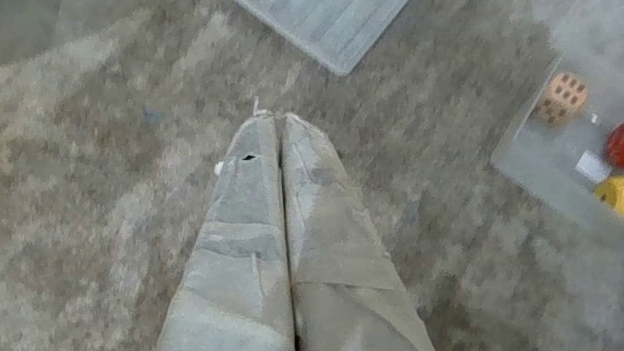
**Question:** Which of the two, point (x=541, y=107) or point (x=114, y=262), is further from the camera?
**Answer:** Point (x=541, y=107)

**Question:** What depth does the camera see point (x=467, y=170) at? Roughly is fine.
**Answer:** 31 inches

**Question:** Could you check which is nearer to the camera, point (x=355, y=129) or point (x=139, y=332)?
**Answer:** Point (x=139, y=332)

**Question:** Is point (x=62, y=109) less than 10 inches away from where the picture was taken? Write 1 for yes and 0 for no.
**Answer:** 0

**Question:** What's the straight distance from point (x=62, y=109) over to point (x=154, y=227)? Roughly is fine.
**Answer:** 7 inches

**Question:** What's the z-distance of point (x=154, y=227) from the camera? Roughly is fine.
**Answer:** 26 inches

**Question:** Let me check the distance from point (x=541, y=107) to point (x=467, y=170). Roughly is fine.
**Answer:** 5 inches

